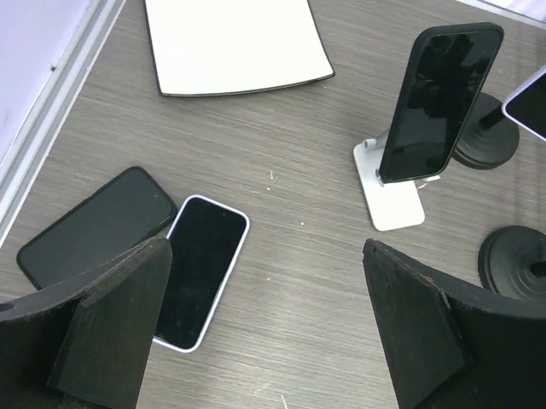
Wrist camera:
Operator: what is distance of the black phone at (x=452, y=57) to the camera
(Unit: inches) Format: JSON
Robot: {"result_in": 10}
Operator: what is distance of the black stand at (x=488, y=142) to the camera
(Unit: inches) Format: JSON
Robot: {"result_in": 17}
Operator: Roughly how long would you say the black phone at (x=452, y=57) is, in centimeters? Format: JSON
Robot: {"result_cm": 15}
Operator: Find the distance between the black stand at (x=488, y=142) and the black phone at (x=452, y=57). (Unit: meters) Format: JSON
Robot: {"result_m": 0.21}
